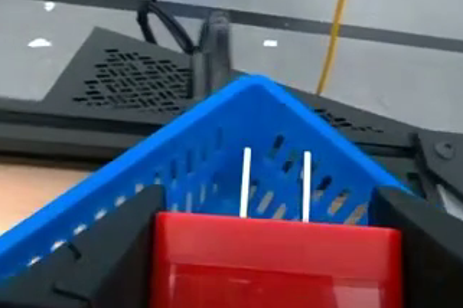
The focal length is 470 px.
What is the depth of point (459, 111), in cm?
143.6
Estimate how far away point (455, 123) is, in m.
1.402
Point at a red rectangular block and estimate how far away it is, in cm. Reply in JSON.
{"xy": [276, 292], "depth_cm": 7.7}
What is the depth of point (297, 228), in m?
0.081
